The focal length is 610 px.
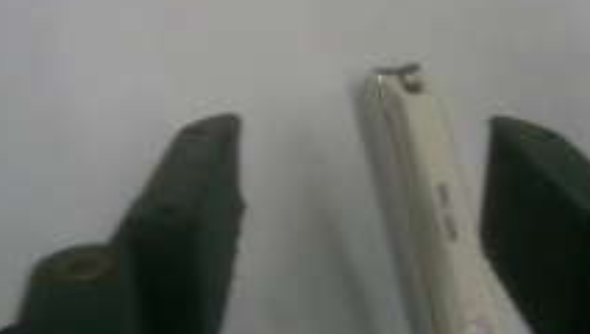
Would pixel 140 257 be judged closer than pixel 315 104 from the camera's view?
Yes

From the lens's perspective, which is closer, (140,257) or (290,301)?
(140,257)

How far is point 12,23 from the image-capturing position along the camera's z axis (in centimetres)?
13.4

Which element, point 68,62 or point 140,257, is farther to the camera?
point 68,62

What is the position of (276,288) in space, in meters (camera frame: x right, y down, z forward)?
(-0.004, 0.025, 0.130)

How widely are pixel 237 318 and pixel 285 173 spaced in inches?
1.26

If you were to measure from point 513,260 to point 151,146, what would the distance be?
0.079 metres

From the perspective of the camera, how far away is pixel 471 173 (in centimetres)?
14.2

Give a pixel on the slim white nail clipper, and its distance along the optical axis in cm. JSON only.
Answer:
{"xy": [432, 237], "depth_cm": 12.5}

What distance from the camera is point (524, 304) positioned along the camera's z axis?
0.086m

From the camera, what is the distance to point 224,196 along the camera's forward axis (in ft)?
0.280

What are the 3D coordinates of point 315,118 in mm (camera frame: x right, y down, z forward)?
(5, -11, 139)

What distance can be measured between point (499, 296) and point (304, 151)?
0.053m

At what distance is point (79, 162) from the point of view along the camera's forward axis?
0.130 m

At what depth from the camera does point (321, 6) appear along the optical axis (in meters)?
0.146

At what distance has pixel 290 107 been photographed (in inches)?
5.47

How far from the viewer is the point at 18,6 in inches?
5.33
